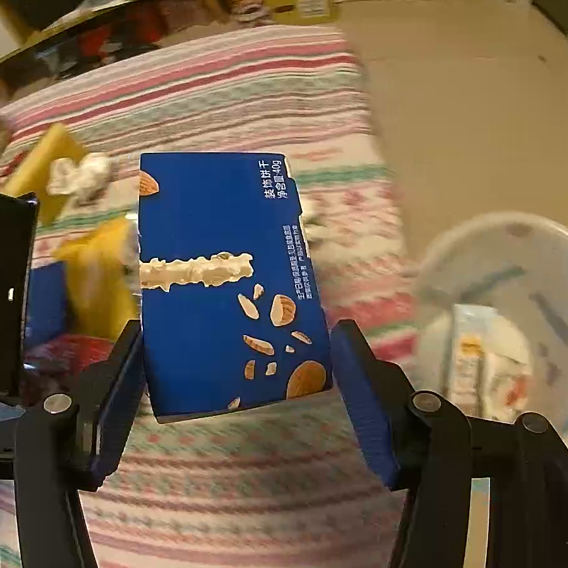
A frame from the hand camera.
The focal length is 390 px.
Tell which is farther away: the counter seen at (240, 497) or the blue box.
counter
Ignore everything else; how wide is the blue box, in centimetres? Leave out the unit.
5.6
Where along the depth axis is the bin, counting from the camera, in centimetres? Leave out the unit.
25.8
